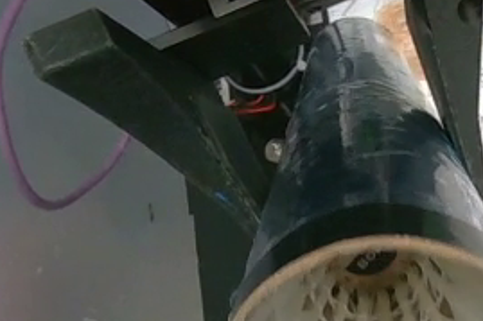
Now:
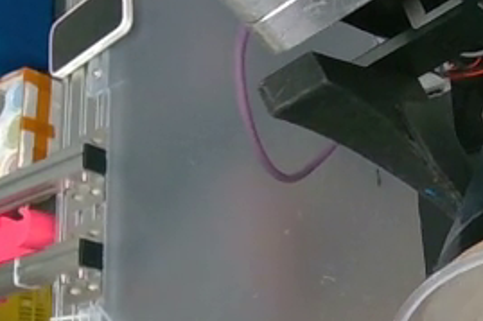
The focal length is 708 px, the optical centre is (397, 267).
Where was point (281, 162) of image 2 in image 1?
[40, 188]
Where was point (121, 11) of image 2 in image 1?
out of view
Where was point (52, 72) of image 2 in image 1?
out of view
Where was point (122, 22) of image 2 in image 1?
out of view
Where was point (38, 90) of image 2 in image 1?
out of view
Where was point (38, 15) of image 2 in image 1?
out of view
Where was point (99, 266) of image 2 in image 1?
out of view
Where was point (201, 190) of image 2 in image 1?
out of view
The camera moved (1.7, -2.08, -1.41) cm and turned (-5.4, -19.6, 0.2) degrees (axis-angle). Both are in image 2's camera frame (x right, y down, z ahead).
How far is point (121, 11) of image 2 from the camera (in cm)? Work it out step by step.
In image 1: out of view, so can't triangulate
Estimated depth ~ 78.3 cm
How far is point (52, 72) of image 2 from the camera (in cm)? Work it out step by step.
In image 1: out of view, so can't triangulate
Estimated depth ~ 84.3 cm
